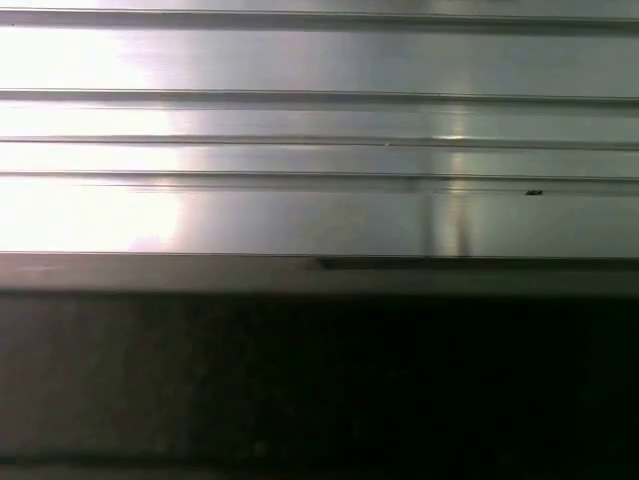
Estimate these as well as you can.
How much distance separates the camera from the spot at pixel (x=507, y=90)?
a) 9.8 cm b) 19.9 cm
b) 19.9 cm

I need the actual distance from the spot at pixel (x=350, y=93) to the spot at pixel (x=337, y=69), not the on-screen one.
a) 2.4 cm b) 7.1 cm c) 1.4 cm d) 4.1 cm
c) 1.4 cm

Report the depth value at the spot at pixel (x=247, y=85).
a) 9.8 cm b) 19.7 cm
b) 19.7 cm

Q: distance between the spot at pixel (x=507, y=90) and the spot at pixel (x=177, y=214)?
a) 26.7 cm b) 17.9 cm
b) 17.9 cm

Say the depth of the spot at pixel (x=350, y=93).
a) 11.6 cm b) 19.7 cm
b) 19.7 cm

Please tell me the depth of the spot at pixel (x=177, y=214) as seen from the camera.
a) 9.5 cm b) 43.3 cm c) 20.3 cm
c) 20.3 cm

What's the range from the camera to the spot at pixel (x=303, y=224)?
a) 9.5 cm b) 20.4 cm c) 2.1 cm d) 4.4 cm
b) 20.4 cm

